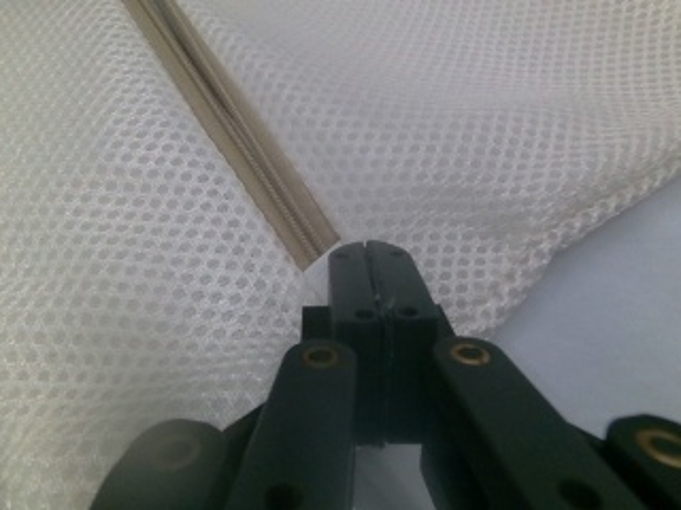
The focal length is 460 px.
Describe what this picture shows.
A dark gripper with closed jaws is at the end of a beige zipper-like strip on white mesh fabric, with a plain pale surface at the right.

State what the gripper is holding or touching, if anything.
White mesh fabric, near the strip's end

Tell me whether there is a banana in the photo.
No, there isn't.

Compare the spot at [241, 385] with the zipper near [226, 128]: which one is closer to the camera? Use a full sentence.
The spot at [241, 385] and the zipper near [226, 128] differ in depth, and the closer of them is the spot at [241, 385].

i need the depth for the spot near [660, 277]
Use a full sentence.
The estimated depth of the spot near [660, 277] from the camera is 12.6 centimeters.

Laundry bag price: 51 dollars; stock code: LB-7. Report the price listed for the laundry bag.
The laundry bag is listed at 51 dollars.

